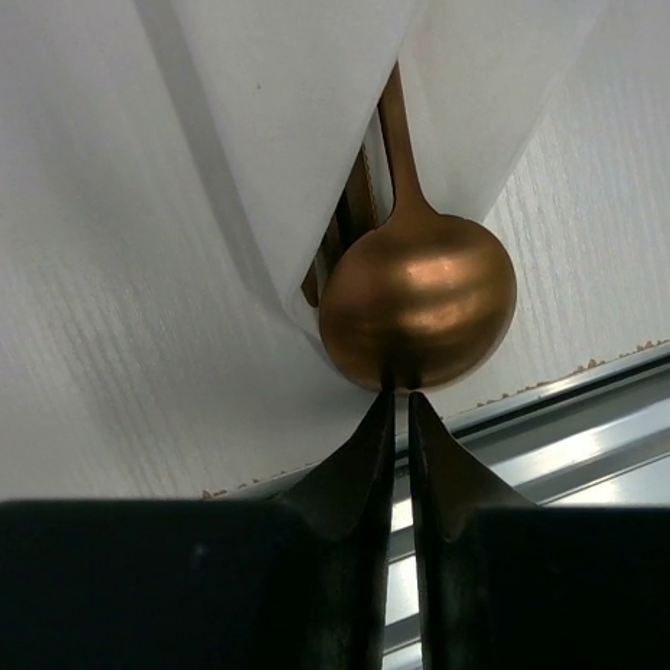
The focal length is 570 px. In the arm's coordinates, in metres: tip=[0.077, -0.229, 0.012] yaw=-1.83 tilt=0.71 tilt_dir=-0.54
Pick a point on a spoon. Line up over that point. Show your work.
Spoon: pixel (418, 298)
Spot straight below the gripper: (397, 411)
Offset right in the picture ≈ 0.000 m
Offset up in the picture ≈ 0.032 m
Picture right, in the arm's axes = (cos(yaw), sin(yaw)) = (cos(-1.83), sin(-1.83)) = (-0.256, -0.967)
Picture up, in the arm's axes = (-sin(yaw), cos(yaw)) = (0.967, -0.256)
Move = offset right · picture right + offset up · picture up = 0.000 · (-0.256, -0.967) + 0.032 · (0.967, -0.256) = (0.031, -0.008) m
Goal = tip + move = (0.077, -0.229) + (0.031, -0.008) = (0.108, -0.237) m
Distance to move = √(0.031² + (-0.008)²) = 0.032 m
Lined up to begin with (within 0.02 m)? 0.032 ≥ 0.02, so no
